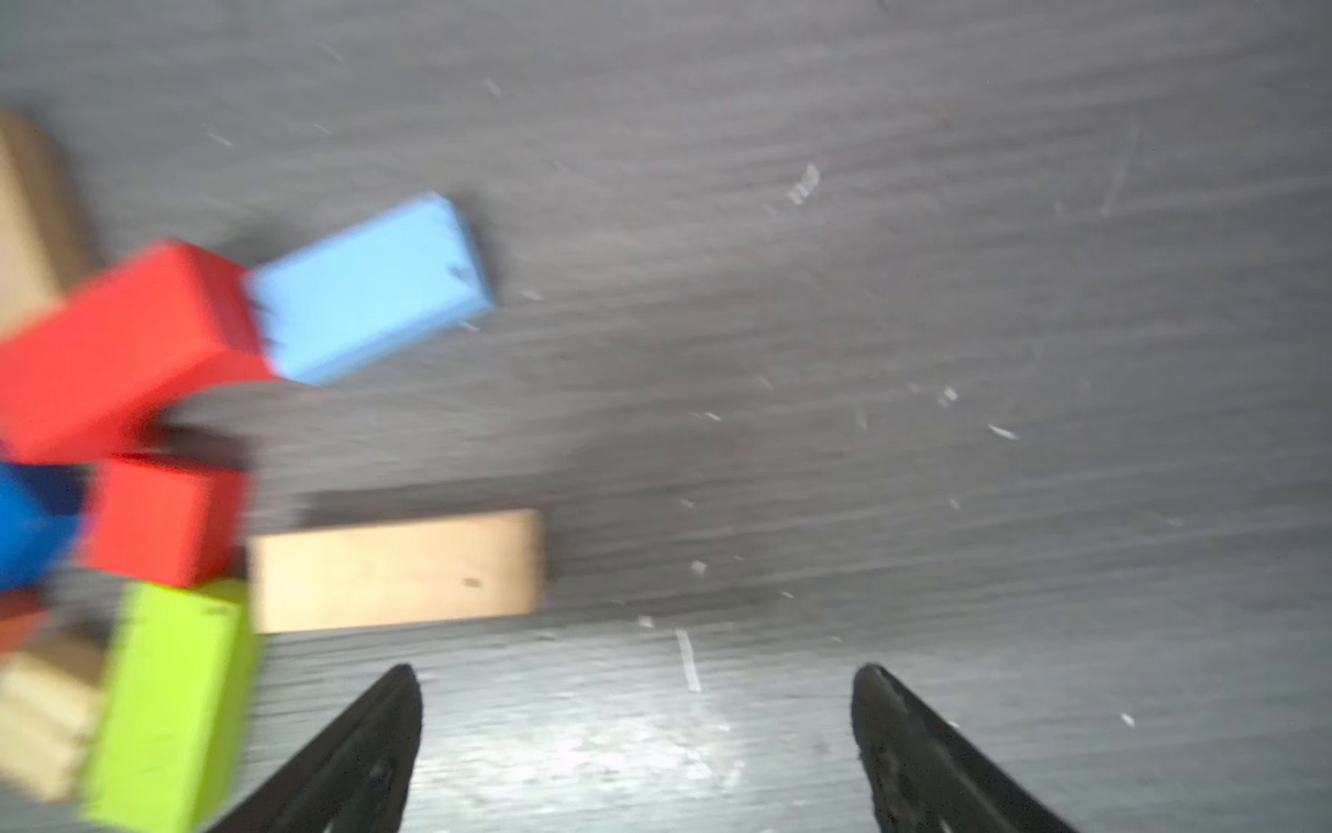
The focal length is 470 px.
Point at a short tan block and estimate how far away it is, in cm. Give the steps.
Pixel: (396, 570)
Endpoints: (252, 588), (544, 559)
Span in pixels = √((544 − 252)² + (588 − 559)²) = 293 px
Real span ≈ 7.9 cm
Distance from the camera = focal length × real span / span in pixels = 470 × 7.9 / 293 = 12.7 cm
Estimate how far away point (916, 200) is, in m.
0.135
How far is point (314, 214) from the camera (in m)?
0.148
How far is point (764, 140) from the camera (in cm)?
13.9
